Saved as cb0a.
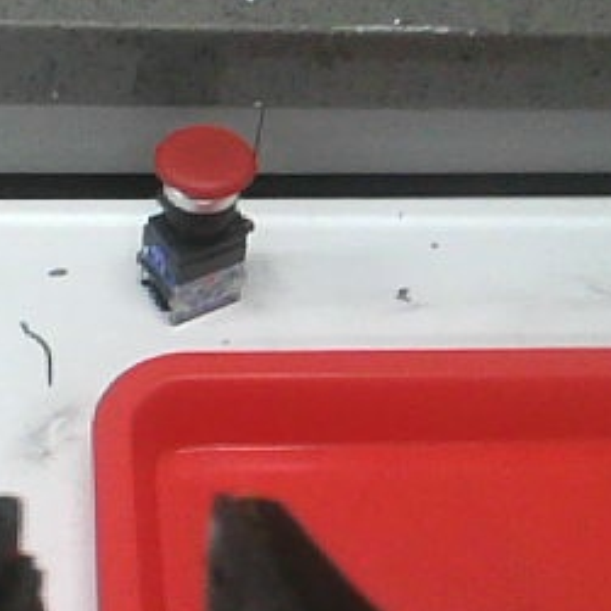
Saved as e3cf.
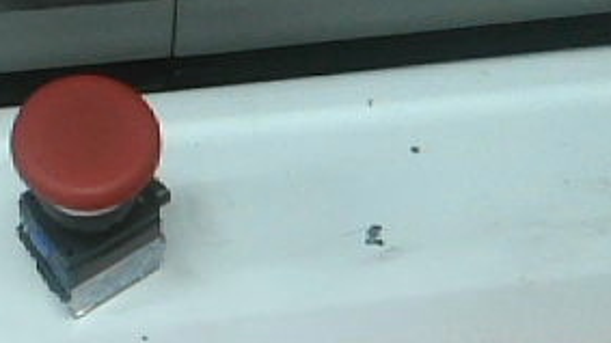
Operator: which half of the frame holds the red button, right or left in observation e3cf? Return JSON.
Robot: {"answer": "left"}
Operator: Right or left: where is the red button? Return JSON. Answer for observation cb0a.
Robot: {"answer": "left"}
